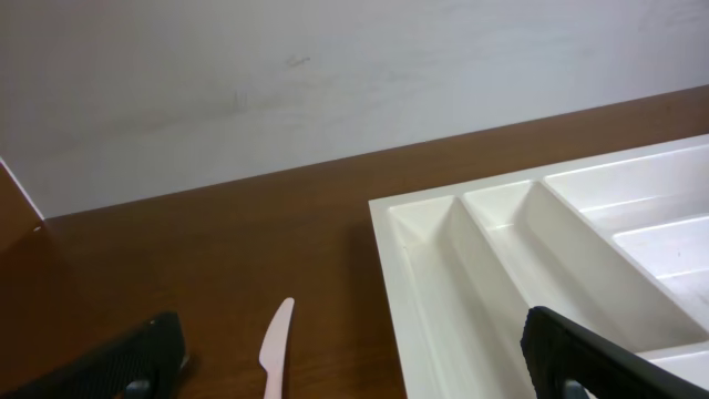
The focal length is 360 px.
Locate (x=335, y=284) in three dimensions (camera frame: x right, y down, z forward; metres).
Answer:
(-0.021, 0.084, 0.360)

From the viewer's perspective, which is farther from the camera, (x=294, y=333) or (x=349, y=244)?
(x=349, y=244)

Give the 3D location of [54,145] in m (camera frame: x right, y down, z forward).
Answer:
(-0.497, -0.090, 0.587)

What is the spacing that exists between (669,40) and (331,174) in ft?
1.917

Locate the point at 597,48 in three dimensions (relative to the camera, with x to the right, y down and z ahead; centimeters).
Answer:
(38.8, -24.4, 57.1)

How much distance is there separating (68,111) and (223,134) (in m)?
0.241

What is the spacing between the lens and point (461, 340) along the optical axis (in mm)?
281

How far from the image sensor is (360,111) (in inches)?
23.30

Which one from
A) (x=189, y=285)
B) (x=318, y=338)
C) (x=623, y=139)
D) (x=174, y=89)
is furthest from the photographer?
(x=174, y=89)

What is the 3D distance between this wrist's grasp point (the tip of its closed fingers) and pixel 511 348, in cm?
21.7

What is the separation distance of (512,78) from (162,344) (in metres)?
0.628

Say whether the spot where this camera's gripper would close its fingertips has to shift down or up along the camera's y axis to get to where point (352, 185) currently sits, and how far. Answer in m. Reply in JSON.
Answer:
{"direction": "up", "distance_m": 0.056}

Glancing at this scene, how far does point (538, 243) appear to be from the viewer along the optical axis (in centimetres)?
35.7

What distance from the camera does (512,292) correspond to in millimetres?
263

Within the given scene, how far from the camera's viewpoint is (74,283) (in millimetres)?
448

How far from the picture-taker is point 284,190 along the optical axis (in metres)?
0.564

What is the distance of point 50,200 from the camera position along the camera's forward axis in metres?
0.630

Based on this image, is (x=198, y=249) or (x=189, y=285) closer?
(x=189, y=285)

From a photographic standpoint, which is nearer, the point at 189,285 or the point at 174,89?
the point at 189,285

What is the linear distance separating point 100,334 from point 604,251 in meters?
0.470

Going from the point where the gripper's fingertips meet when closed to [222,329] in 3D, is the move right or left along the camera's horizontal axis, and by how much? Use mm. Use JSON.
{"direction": "left", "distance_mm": 124}

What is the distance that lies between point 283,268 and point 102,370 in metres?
0.334

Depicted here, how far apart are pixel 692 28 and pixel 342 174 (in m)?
0.601

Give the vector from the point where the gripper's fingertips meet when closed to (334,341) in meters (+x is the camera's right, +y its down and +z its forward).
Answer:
(-0.017, 0.085, 0.206)

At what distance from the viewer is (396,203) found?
37.7 cm

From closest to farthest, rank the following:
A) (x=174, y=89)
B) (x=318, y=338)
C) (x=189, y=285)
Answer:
(x=318, y=338), (x=189, y=285), (x=174, y=89)

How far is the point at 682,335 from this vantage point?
0.214 metres
